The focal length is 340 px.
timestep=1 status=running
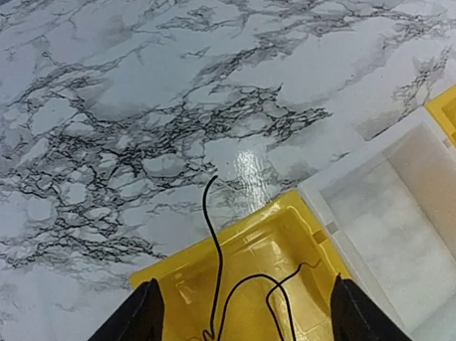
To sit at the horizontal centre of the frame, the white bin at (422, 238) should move left.
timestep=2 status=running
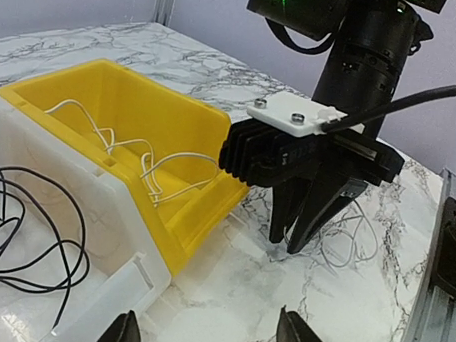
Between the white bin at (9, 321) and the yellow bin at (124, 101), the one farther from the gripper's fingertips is the yellow bin.
